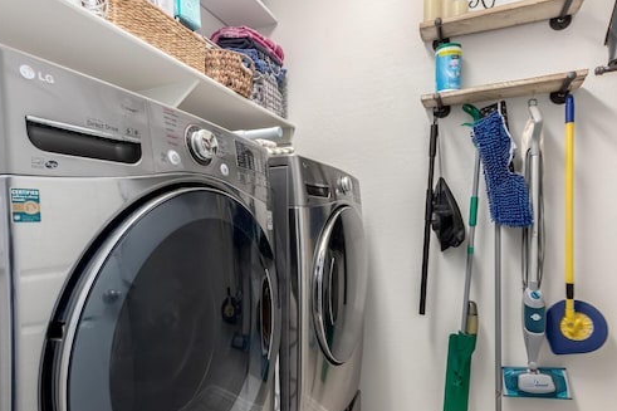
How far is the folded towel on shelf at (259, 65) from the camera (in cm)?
172.6
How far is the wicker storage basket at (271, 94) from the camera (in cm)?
176.1
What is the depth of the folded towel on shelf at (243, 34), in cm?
166.4
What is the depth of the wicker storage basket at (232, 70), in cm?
145.3
